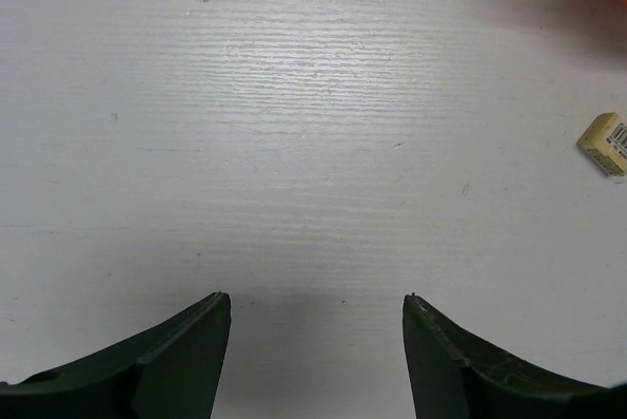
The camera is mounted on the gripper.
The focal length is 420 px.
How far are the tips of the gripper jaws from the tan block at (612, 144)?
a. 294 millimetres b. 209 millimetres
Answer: b. 209 millimetres
